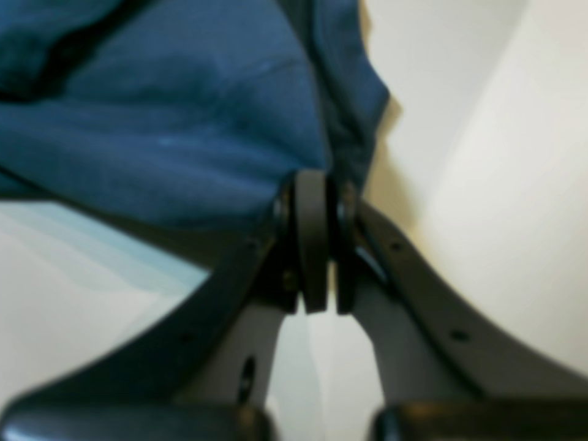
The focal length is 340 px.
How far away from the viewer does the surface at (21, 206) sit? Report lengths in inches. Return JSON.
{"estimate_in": 6.5}

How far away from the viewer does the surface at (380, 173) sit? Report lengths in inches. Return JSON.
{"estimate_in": 6.2}

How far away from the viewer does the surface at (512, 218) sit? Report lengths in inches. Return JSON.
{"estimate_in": 5.9}

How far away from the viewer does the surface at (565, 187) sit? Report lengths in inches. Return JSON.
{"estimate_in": 5.9}

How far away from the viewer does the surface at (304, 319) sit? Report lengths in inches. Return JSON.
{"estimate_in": 5.8}

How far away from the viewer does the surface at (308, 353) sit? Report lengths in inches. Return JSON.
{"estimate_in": 5.7}

